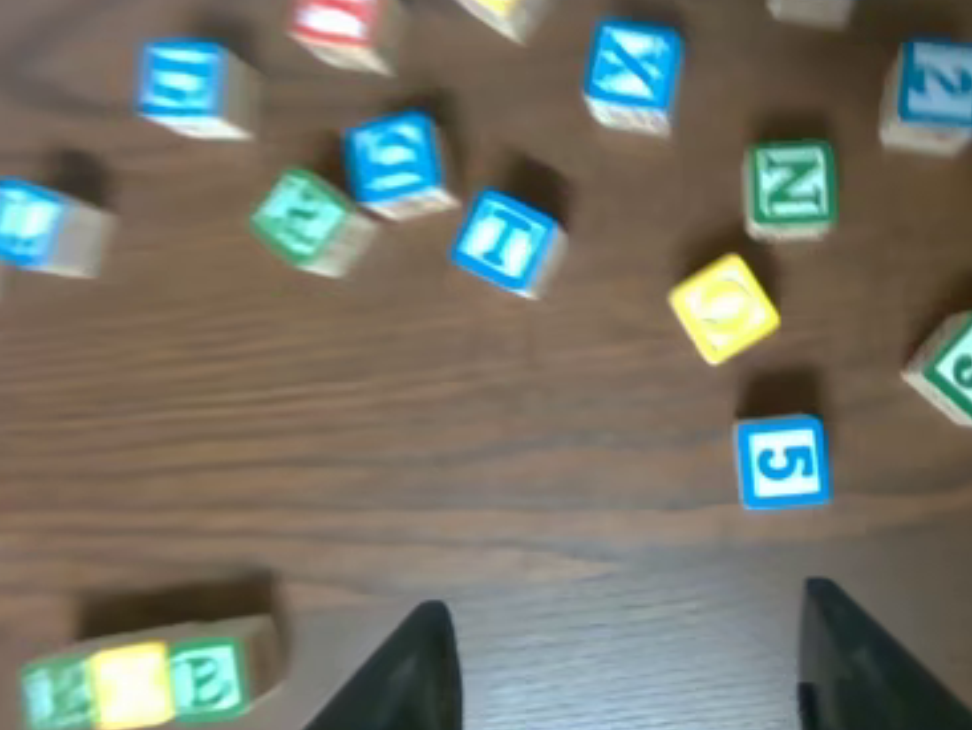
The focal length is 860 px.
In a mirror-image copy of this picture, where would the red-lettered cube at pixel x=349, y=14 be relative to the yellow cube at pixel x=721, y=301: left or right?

right

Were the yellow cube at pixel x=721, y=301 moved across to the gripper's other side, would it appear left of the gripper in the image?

yes

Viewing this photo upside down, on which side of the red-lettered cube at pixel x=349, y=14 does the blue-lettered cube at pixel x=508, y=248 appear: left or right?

left

